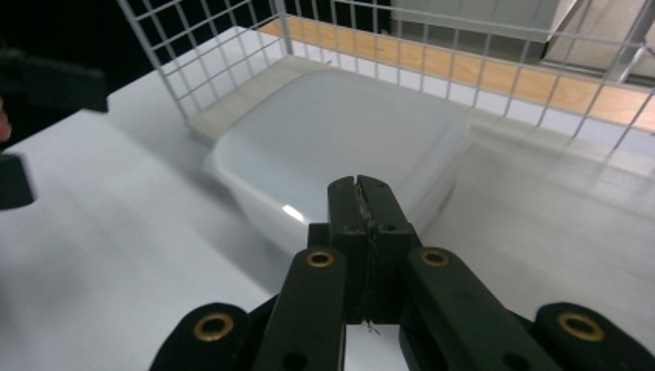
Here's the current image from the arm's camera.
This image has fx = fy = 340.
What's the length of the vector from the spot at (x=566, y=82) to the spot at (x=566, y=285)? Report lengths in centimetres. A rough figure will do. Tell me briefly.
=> Around 23 centimeters, point to point.
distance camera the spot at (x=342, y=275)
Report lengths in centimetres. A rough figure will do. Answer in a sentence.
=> I'd estimate 6 centimeters.
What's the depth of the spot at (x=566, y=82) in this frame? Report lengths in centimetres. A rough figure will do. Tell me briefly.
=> Approximately 32 centimeters.
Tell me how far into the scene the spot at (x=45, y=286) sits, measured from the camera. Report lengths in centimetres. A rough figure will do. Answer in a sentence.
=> The depth is 25 centimeters.
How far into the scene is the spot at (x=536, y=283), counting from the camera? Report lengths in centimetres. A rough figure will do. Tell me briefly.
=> Roughly 19 centimeters.
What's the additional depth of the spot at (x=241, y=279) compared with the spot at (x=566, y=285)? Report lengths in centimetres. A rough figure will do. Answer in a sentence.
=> It's 4 centimeters deeper.
